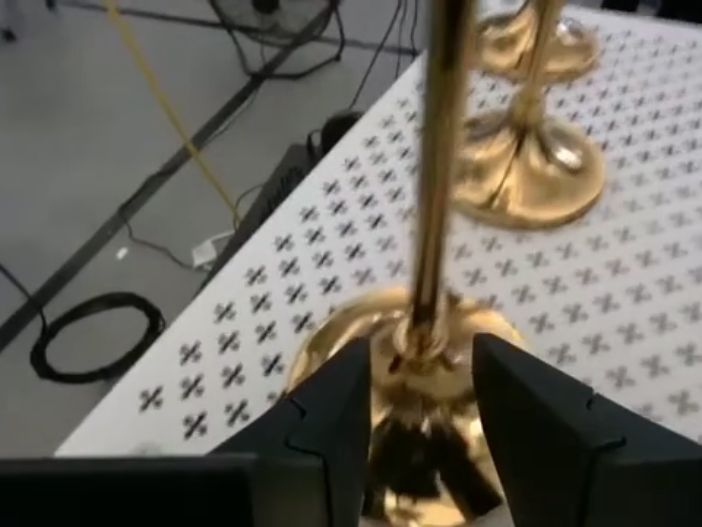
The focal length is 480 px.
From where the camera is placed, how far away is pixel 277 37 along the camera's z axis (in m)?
2.121

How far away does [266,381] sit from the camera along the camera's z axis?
0.128 m

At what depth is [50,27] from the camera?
2653mm

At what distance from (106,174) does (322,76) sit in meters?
0.997

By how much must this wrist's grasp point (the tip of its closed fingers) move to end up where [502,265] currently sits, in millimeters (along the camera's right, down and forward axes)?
(32, -19, 38)

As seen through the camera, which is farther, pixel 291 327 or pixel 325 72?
pixel 325 72

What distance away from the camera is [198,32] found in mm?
2507

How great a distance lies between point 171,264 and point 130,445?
1.467 meters

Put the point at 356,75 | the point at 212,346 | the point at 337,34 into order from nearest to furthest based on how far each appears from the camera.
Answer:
1. the point at 212,346
2. the point at 356,75
3. the point at 337,34

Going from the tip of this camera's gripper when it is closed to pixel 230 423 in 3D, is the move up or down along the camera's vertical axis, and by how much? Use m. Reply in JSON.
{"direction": "down", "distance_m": 0.020}

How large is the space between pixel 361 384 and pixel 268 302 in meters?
0.066

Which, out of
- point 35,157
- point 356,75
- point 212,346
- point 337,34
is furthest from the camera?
point 337,34

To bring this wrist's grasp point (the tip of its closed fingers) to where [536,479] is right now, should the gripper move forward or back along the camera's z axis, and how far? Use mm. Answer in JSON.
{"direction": "back", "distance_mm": 37}

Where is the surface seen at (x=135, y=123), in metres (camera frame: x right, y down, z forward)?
(-0.889, -0.576, 1.995)

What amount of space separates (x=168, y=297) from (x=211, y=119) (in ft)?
2.965

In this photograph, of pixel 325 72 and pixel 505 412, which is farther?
pixel 325 72

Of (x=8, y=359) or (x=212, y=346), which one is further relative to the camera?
(x=8, y=359)

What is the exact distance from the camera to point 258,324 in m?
0.140

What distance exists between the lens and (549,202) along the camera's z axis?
15.6 cm

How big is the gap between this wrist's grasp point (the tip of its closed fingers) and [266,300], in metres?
0.055

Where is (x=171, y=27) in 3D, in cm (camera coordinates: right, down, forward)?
(-95.2, -125.9, 256.6)

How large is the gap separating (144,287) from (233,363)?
1.439 metres

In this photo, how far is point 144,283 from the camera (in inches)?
57.41

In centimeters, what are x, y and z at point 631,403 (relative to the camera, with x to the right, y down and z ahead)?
(7.1, 3.5, 11.5)

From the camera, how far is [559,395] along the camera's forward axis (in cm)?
7.1

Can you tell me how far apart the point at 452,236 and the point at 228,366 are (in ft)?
0.267

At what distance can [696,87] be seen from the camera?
0.203 meters
